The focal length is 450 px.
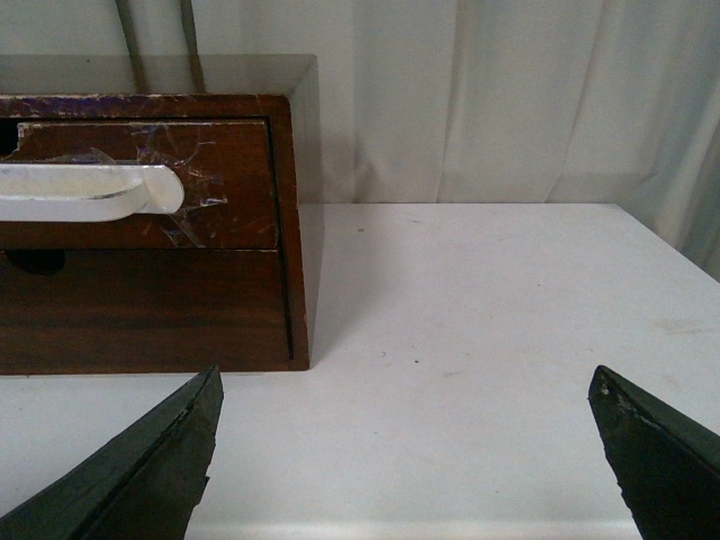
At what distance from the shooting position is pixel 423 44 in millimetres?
528

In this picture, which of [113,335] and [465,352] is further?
[465,352]

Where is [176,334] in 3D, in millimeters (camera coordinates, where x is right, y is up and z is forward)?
(-136, -44, 330)

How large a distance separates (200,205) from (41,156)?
0.093 metres

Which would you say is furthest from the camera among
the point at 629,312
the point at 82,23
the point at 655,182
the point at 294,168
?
the point at 655,182

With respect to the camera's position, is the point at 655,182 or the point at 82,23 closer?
the point at 82,23

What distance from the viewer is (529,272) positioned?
504mm

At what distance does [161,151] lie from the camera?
257mm

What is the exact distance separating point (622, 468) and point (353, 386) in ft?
0.890

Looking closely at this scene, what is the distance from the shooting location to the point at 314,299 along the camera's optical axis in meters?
0.401

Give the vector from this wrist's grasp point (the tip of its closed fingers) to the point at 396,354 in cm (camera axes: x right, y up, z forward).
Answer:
(2.3, -4.6, 28.2)

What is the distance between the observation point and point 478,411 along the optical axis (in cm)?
32.9

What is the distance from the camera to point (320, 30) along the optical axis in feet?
1.718

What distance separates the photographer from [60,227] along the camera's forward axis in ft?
0.919

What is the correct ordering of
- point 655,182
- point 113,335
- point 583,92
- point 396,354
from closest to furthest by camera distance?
point 113,335
point 396,354
point 583,92
point 655,182

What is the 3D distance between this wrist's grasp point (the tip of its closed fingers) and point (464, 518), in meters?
0.206

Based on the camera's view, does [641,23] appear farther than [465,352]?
Yes

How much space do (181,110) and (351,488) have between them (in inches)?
9.69

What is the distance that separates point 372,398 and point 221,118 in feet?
0.723

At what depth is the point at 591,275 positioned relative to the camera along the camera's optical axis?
19.80 inches

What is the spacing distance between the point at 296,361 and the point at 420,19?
416mm

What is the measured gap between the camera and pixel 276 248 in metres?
0.293

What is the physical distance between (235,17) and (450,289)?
15.42 inches

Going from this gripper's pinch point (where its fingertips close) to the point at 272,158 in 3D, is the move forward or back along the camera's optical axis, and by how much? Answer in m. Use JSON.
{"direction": "forward", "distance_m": 0.165}

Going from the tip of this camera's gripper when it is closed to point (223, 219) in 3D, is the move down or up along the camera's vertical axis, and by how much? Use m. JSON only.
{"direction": "up", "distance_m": 0.057}

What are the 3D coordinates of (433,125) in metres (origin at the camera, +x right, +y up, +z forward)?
(0.096, 0.196, 0.585)

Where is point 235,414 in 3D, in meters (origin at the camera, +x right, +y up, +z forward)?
(-0.090, -0.101, 0.323)
